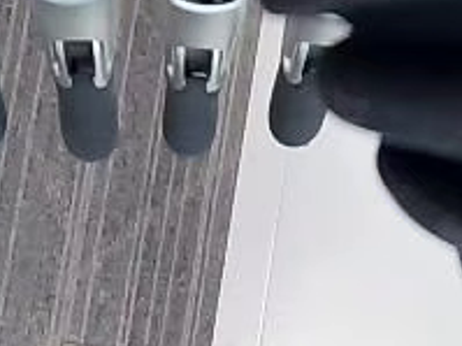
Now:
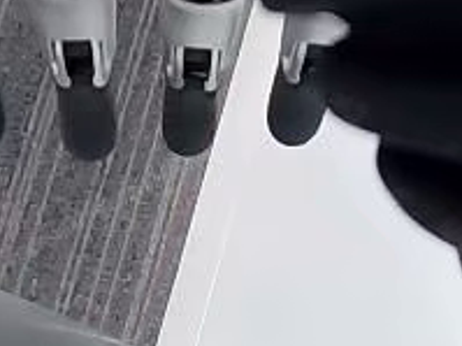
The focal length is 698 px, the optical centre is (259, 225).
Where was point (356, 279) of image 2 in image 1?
[414, 256]
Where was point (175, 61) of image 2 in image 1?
on the gripper
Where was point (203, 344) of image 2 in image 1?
[261, 330]
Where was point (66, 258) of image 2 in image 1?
[126, 267]
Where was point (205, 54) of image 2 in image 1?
on the gripper
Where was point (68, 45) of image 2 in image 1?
on the gripper
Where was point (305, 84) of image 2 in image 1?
on the gripper
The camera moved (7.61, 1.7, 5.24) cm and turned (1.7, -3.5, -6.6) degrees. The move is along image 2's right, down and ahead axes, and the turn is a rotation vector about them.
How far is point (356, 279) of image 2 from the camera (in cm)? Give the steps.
Same point in image 1: (414, 256)
Lens distortion: small
Without the rotation = (414, 256) rotated by (-1.7, 3.5, 6.6) degrees = (454, 298)
Shift in x = 454 − 356 = 98 px
Pixels from centre = 454 − 259 = 195 px
Depth = (focal length × move right − pixels from centre × move ahead) / shift = (698 × 7.61 − 195 × 5.24) / 98 = (5311.78 − 1021.8) / 98 = 4289.98 / 98 = 43.8 cm
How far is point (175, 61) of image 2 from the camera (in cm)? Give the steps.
Same point in image 1: it moves with the camera, so can't triangulate
Depth ≈ 15.6 cm
